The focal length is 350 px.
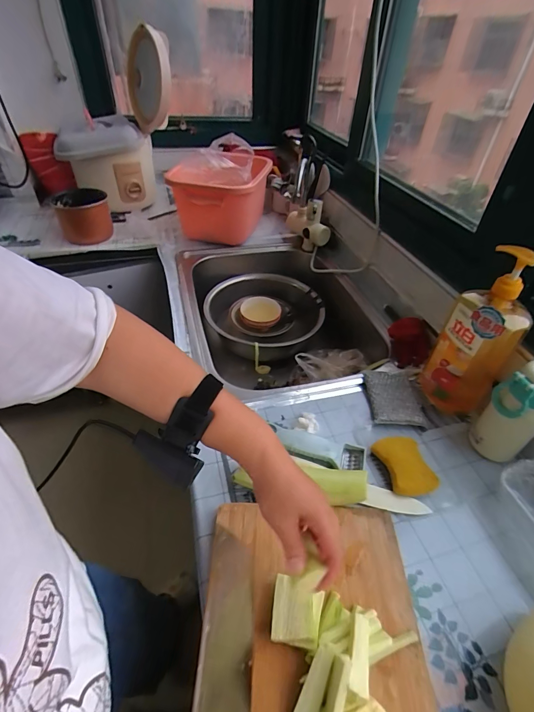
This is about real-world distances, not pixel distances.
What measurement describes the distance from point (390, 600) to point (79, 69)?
5.433 ft

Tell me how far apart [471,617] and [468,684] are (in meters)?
0.07

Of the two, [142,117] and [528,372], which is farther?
[142,117]

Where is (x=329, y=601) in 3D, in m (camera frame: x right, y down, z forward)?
(0.071, 0.278, 0.393)

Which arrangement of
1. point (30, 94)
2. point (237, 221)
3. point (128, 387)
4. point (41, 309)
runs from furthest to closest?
point (30, 94)
point (237, 221)
point (128, 387)
point (41, 309)

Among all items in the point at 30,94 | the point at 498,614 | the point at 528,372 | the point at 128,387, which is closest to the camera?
the point at 128,387

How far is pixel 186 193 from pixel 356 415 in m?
0.75

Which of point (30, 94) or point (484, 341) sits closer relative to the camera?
point (484, 341)

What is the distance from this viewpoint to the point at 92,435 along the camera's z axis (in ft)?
3.69

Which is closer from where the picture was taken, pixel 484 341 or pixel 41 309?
pixel 41 309

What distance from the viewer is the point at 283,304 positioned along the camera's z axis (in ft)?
3.53

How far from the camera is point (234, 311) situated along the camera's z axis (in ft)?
3.37

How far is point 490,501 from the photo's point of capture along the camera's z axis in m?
0.52

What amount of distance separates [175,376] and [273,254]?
0.85 meters

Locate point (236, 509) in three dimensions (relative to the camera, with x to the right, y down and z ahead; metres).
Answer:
(-0.041, 0.210, 0.474)

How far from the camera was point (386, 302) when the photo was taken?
864 millimetres

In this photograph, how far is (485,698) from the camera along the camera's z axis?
360 millimetres

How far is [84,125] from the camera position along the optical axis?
1.10 meters

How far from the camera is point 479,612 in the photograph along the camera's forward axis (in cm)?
41.5

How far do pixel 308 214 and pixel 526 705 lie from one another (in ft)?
3.37

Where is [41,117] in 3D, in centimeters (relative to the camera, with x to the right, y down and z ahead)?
(-72.2, -76.4, 111.0)

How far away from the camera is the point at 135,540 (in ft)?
3.52

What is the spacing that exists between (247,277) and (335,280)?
28.7 cm
